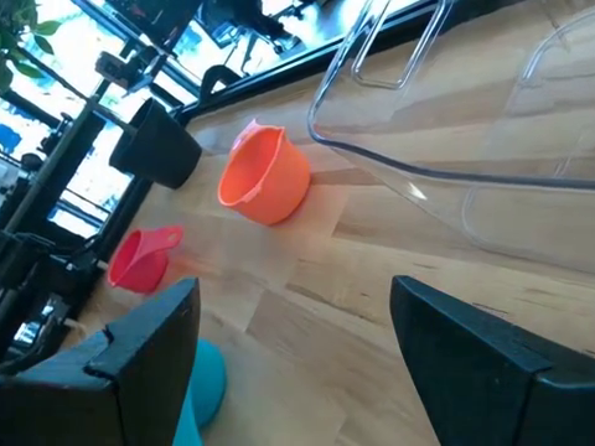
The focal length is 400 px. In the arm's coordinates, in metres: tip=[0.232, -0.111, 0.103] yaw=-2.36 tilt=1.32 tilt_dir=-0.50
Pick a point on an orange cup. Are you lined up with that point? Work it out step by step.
Orange cup: pixel (263, 186)
Spot straight below the gripper: (498, 412)
Gap right in the picture ≈ -0.081 m
Gap up in the picture ≈ 0.182 m
Picture right, in the arm's axes = (cos(yaw), sin(yaw)) = (cos(-2.36), sin(-2.36)) = (-0.710, -0.704)
Picture up, in the arm's axes = (-sin(yaw), cos(yaw)) = (0.704, -0.710)
Move = gap right × picture right + gap up × picture up = -0.081 × (-0.710, -0.704) + 0.182 × (0.704, -0.710) = (0.186, -0.072) m
Target = tip + move = (0.232, -0.111) + (0.186, -0.072) = (0.418, -0.183) m
Distance to move = √(0.186² + (-0.072)²) = 0.199 m
Lined up (within 0.02 m)? 0.199 ≥ 0.02, so no
